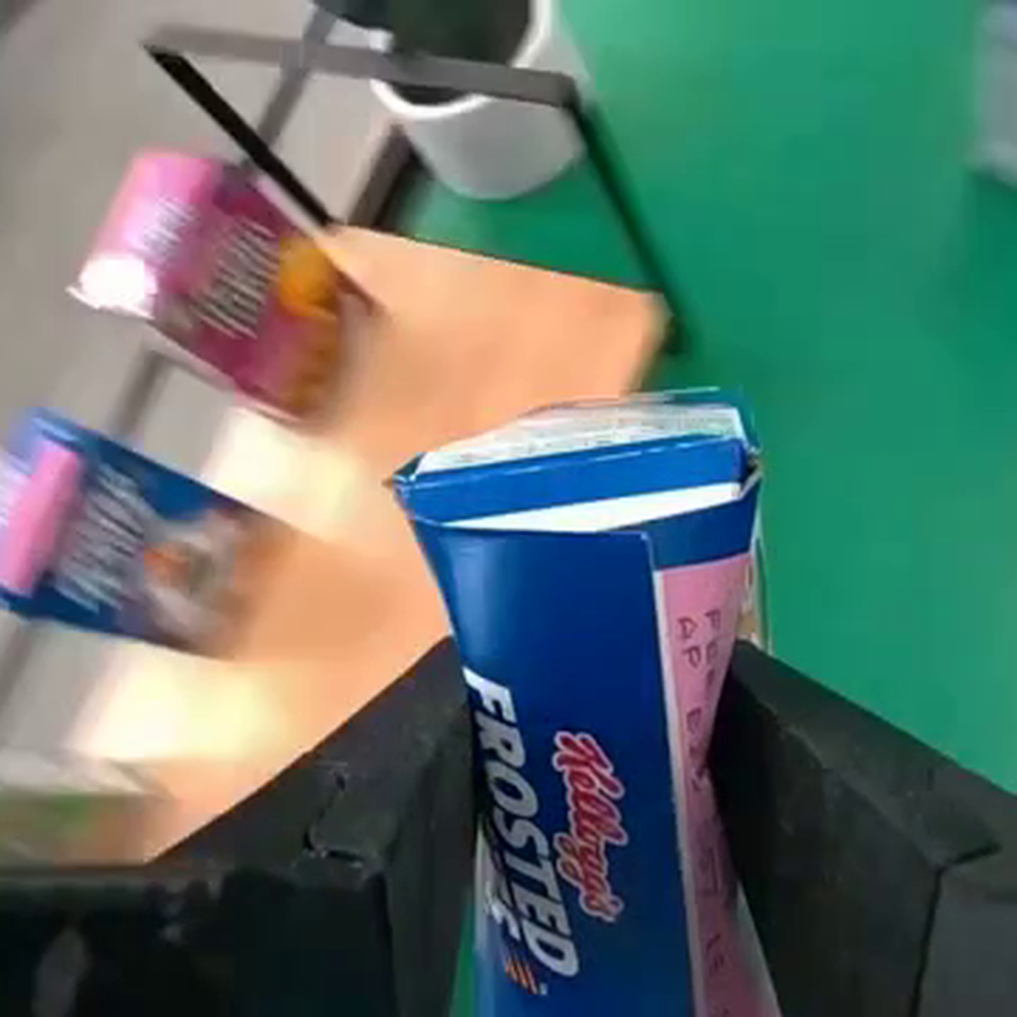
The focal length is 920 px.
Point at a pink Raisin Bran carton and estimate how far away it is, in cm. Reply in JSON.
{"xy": [207, 266], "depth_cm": 35.5}
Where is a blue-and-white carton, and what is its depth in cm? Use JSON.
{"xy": [583, 509], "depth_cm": 8.4}
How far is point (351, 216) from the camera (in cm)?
52.0
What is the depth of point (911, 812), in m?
0.065
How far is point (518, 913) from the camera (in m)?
0.094
